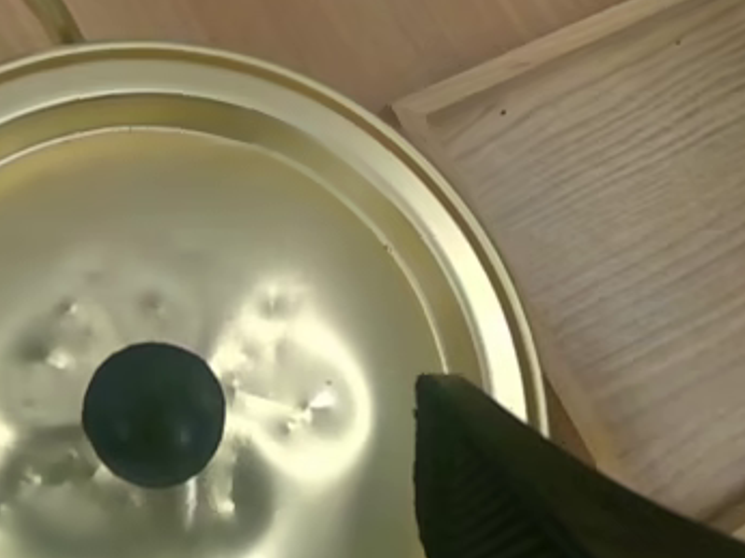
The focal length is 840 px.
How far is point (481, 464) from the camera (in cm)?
9.0
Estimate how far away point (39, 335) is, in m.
0.175
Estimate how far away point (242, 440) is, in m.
0.171
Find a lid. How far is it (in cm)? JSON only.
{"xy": [181, 537], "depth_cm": 16.4}
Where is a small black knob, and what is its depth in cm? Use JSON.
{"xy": [153, 412], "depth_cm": 14.8}
